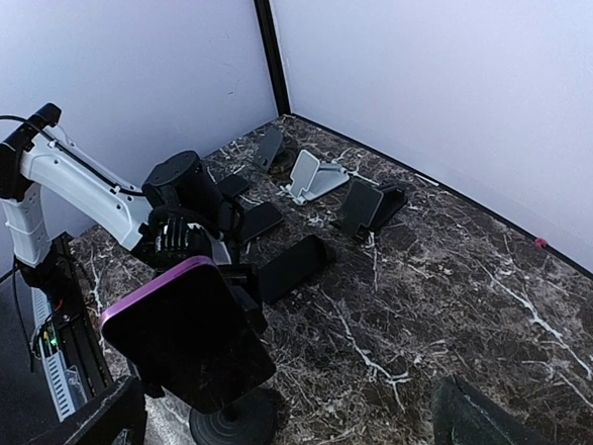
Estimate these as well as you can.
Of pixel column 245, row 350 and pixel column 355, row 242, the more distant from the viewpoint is pixel column 355, row 242.
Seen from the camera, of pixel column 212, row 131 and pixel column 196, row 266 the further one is pixel column 212, row 131.
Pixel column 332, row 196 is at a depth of 0.700 metres.
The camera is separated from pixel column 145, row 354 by 0.171 metres.
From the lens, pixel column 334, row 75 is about 0.788 metres away.
